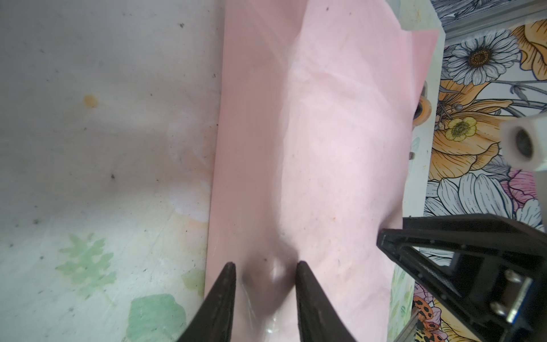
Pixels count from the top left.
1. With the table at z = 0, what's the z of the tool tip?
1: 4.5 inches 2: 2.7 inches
2: 2.7 inches
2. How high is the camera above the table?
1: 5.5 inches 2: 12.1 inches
1: 5.5 inches
